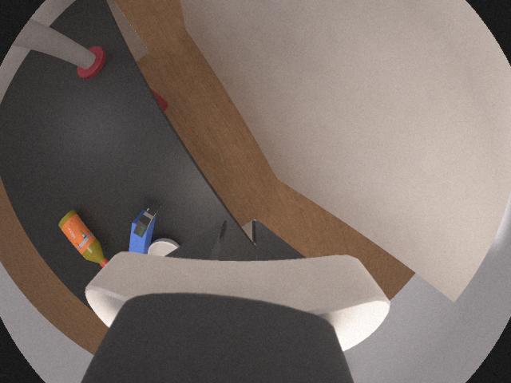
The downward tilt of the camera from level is 69 degrees.
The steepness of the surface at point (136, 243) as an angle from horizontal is 0 degrees.
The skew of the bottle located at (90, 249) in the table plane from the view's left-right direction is 56 degrees.
